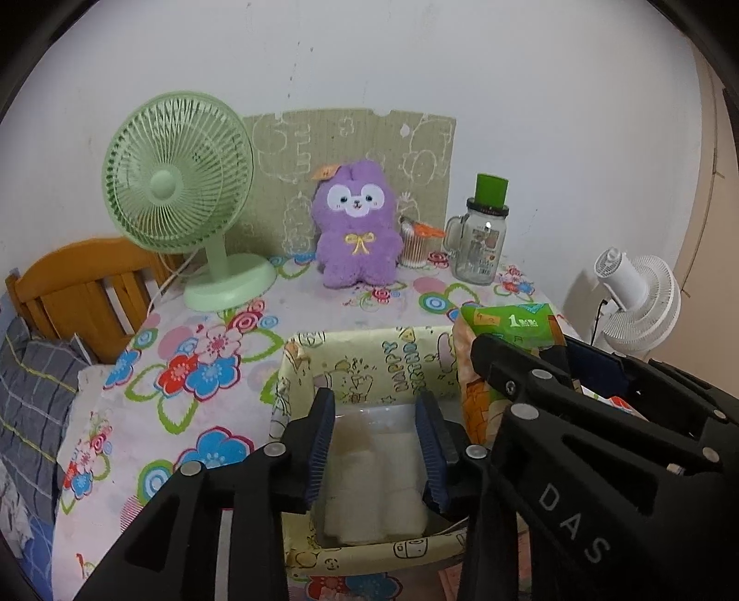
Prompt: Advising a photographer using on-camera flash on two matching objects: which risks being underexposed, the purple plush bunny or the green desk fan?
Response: the purple plush bunny

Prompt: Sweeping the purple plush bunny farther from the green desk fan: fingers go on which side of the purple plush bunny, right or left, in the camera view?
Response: left

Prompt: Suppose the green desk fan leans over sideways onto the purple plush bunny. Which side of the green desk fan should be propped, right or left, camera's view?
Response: right

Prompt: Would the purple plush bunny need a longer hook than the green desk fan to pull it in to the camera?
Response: yes

